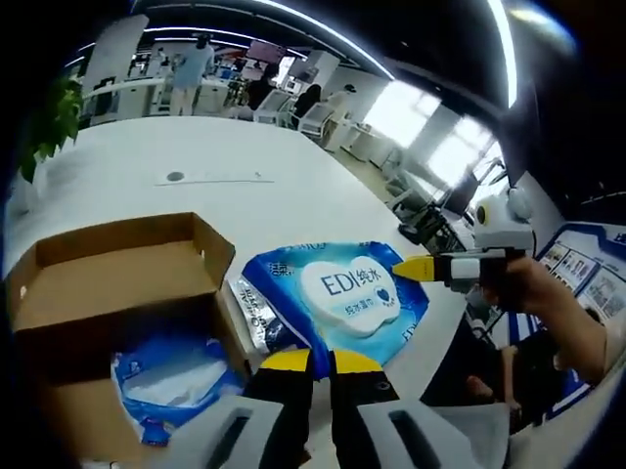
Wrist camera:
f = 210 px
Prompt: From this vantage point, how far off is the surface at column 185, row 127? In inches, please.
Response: Roughly 20.3 in.

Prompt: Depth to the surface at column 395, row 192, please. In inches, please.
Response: Roughly 89.6 in.

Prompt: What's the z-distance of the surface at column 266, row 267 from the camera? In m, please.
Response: Roughly 0.134 m.

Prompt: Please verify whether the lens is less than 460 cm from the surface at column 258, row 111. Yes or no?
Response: Yes.

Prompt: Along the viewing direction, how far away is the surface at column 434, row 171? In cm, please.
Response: Roughly 357.1 cm.

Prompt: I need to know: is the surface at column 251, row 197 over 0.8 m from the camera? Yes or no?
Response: No.

